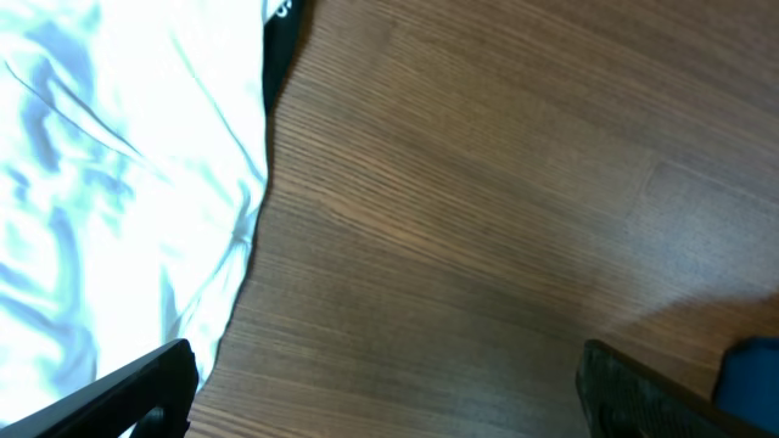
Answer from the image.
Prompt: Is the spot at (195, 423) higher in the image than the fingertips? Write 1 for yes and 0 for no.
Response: 0

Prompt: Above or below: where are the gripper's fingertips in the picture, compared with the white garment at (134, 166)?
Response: below

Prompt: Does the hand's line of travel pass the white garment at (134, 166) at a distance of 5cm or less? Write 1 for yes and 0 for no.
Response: 0

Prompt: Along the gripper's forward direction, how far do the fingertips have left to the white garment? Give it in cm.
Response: around 9.1cm

